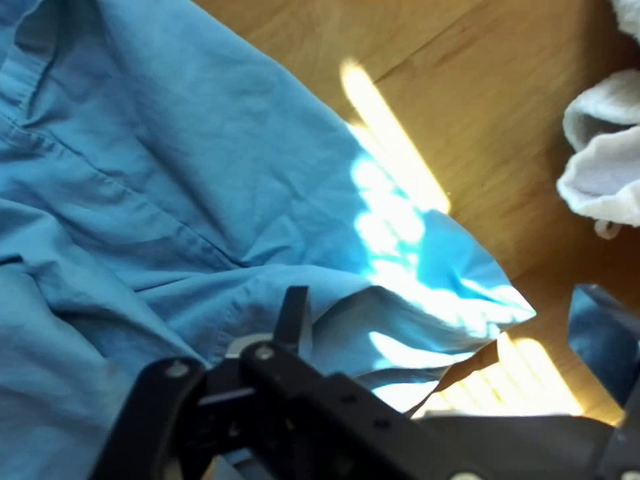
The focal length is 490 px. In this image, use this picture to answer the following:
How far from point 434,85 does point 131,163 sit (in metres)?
0.151

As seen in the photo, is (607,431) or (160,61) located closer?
(607,431)

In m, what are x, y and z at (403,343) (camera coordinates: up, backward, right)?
(-0.054, -0.253, 0.043)

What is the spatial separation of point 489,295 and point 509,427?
0.182 metres

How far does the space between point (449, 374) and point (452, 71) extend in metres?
0.182

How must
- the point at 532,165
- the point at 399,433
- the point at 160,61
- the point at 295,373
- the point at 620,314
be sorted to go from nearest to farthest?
the point at 399,433 → the point at 295,373 → the point at 620,314 → the point at 160,61 → the point at 532,165

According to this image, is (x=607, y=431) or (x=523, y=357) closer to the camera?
(x=607, y=431)

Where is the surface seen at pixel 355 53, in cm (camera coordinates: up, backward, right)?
(8.9, -23.3, 1.7)

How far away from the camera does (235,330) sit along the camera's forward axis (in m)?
0.234

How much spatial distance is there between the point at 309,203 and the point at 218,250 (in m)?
0.051

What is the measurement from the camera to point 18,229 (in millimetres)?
231

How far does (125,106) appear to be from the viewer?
23.1 cm

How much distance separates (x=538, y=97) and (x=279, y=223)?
5.82 inches

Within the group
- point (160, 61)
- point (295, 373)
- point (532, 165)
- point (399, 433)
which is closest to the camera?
point (399, 433)

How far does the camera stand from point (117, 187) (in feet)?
0.793

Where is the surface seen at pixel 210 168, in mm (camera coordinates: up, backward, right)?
(33, -230, -50)

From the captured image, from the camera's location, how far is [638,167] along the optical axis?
0.206 meters

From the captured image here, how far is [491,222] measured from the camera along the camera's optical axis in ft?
0.882

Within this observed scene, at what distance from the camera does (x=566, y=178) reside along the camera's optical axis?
0.732 ft

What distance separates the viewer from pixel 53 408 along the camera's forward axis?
0.218 metres

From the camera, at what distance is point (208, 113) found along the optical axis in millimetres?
222

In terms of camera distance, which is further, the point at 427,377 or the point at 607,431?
the point at 427,377

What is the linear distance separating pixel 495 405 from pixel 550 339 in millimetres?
57
